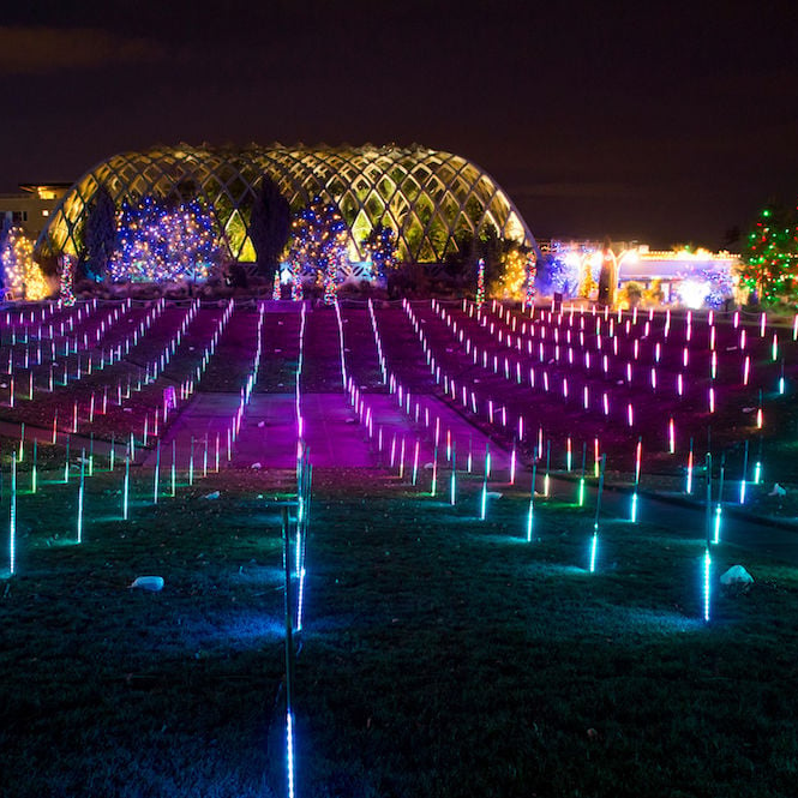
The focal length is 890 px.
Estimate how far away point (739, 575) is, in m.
9.195
